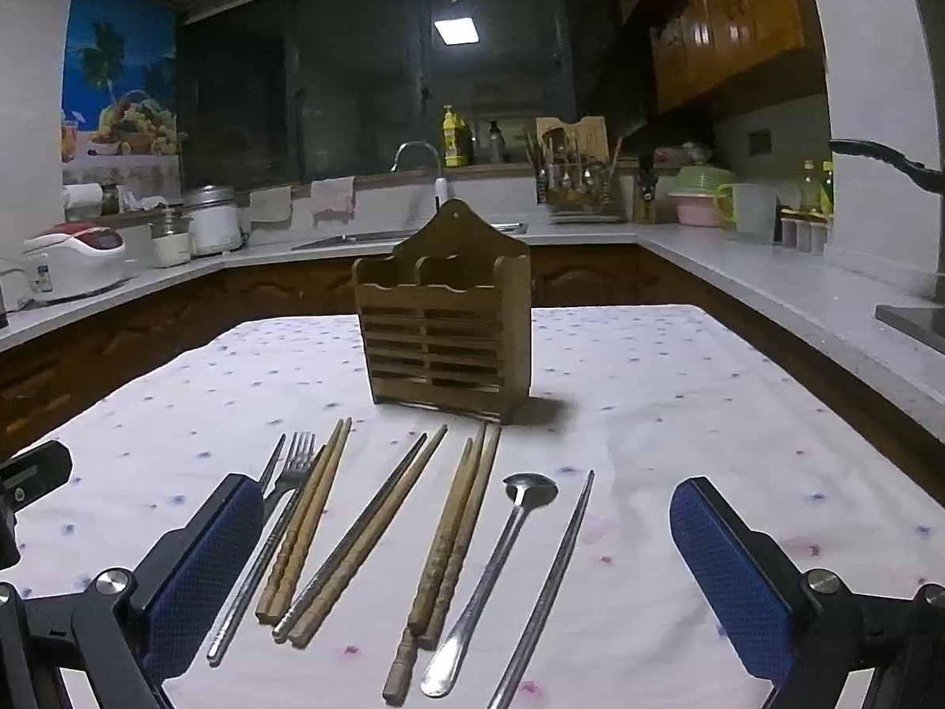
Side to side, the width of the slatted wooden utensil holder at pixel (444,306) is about 154 mm.
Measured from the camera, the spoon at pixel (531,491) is 301 mm away.
